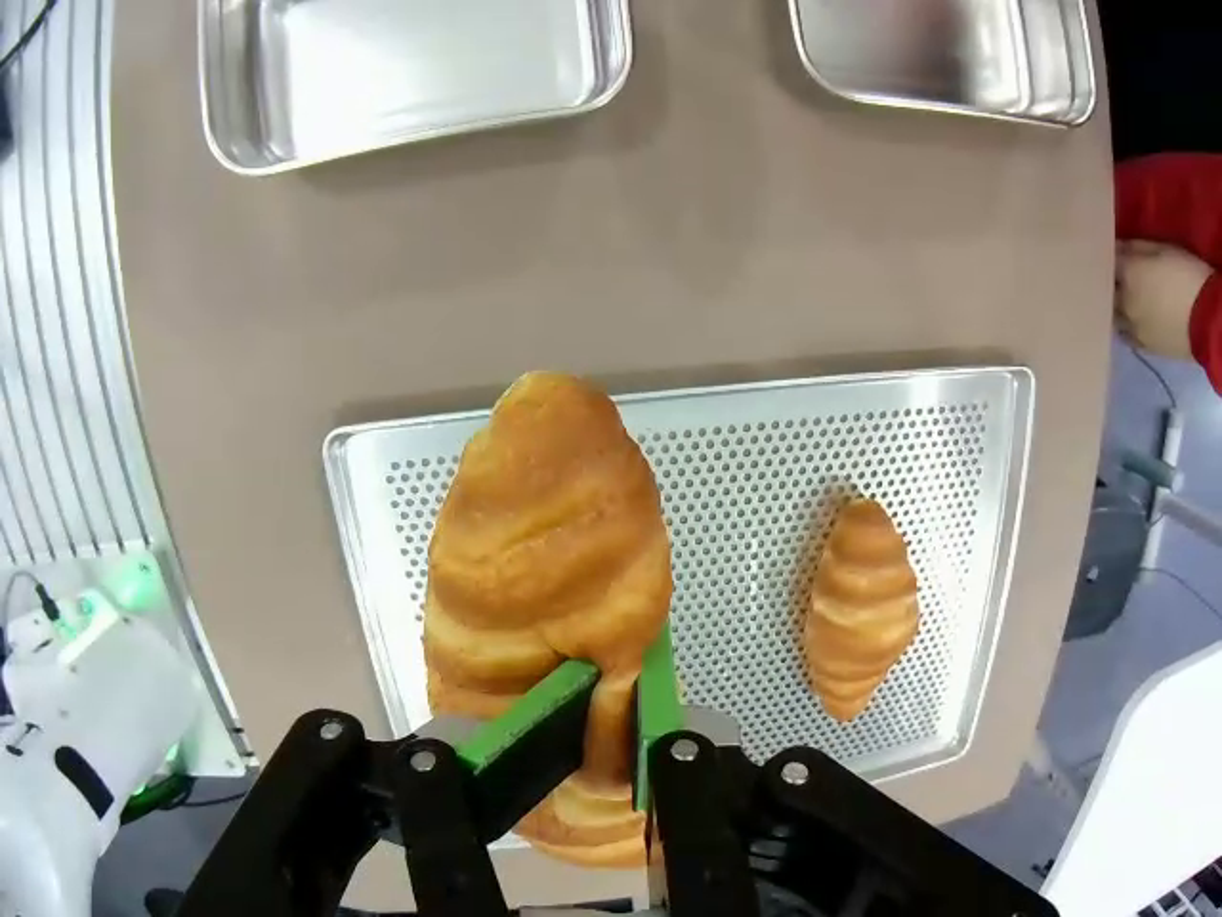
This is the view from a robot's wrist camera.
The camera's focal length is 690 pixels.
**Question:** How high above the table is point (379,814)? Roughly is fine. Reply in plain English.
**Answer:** It's 26 cm up.

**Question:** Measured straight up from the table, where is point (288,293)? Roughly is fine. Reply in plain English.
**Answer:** Its height is 0 cm.

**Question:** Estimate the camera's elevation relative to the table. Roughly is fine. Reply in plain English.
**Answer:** The camera is at 34 cm.

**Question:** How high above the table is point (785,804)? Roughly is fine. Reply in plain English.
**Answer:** Its height is 28 cm.

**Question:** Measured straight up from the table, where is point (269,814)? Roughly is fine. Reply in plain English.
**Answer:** It's 28 cm up.

